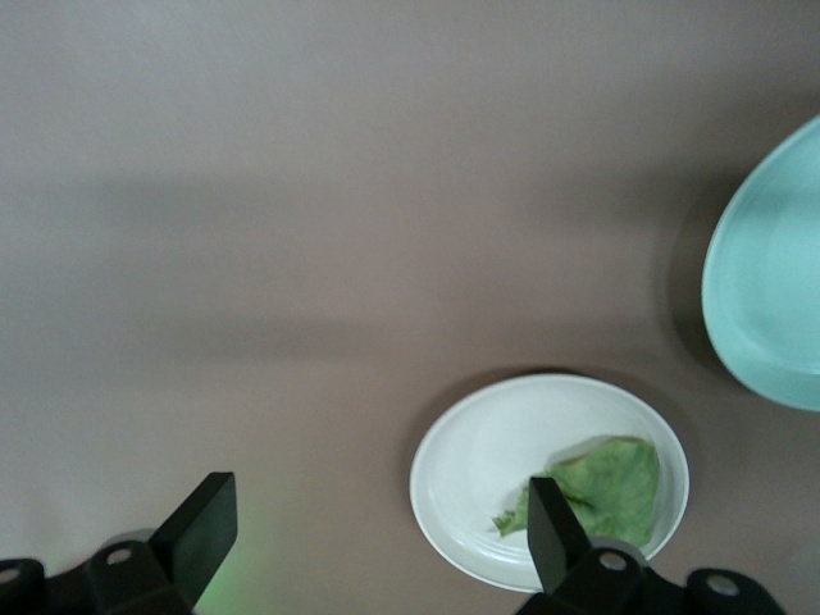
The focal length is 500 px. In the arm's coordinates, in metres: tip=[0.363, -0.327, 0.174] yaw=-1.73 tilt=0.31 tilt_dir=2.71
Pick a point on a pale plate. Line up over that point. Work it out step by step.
Pale plate: pixel (516, 426)
Where the gripper would land: (421, 300)
Error right in the picture ≈ 0.069 m
Error up in the picture ≈ -0.097 m
Picture right, in the arm's axes = (cos(yaw), sin(yaw)) = (cos(-1.73), sin(-1.73)) = (-0.159, -0.987)
Picture up, in the arm's axes = (-sin(yaw), cos(yaw)) = (0.987, -0.159)
Move = error right × picture right + error up × picture up = 0.069 × (-0.159, -0.987) + (-0.097) × (0.987, -0.159) = (-0.107, -0.053) m
New position = tip + move = (0.363, -0.327) + (-0.107, -0.053) = (0.256, -0.380) m
Length of the move = √((-0.107)² + (-0.053)²) = 0.119 m
Lined up before moving (within 0.02 m)? 0.119 ≥ 0.02, so no
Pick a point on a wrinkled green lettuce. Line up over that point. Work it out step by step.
Wrinkled green lettuce: pixel (607, 486)
Where the gripper would land: (421, 300)
Error right in the picture ≈ 0.134 m
Error up in the picture ≈ -0.132 m
Picture right, in the arm's axes = (cos(yaw), sin(yaw)) = (cos(-1.73), sin(-1.73)) = (-0.159, -0.987)
Picture up, in the arm's axes = (-sin(yaw), cos(yaw)) = (0.987, -0.159)
Move = error right × picture right + error up × picture up = 0.134 × (-0.159, -0.987) + (-0.132) × (0.987, -0.159) = (-0.152, -0.111) m
New position = tip + move = (0.363, -0.327) + (-0.152, -0.111) = (0.211, -0.438) m
Length of the move = √((-0.152)² + (-0.111)²) = 0.188 m
Lined up before moving (within 0.02 m)? 0.188 ≥ 0.02, so no
